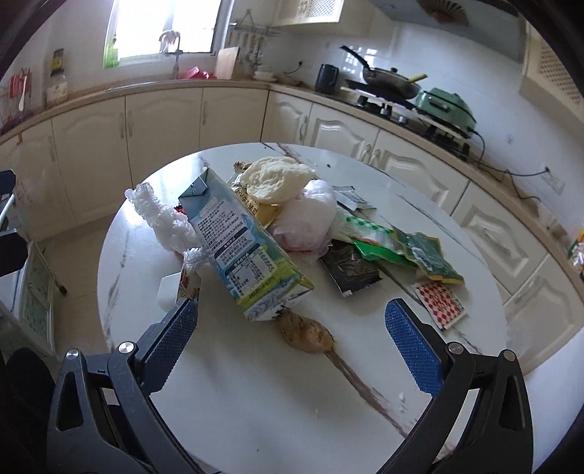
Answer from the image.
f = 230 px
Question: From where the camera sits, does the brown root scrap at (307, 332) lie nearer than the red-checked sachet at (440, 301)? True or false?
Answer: True.

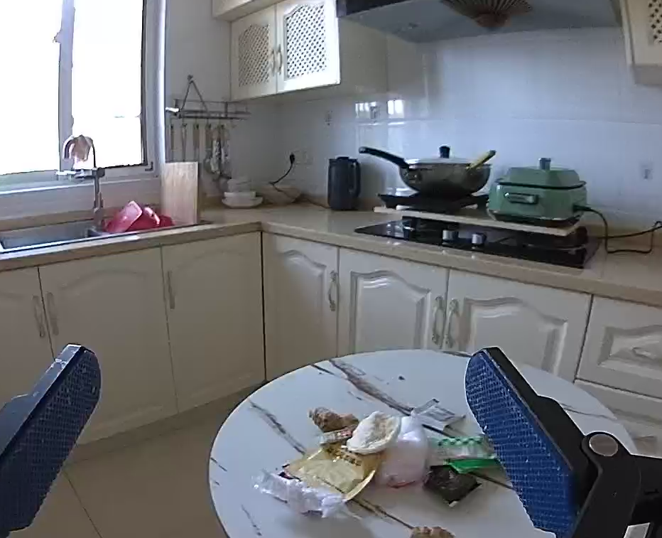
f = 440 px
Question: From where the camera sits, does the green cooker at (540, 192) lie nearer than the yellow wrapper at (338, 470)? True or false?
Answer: False.

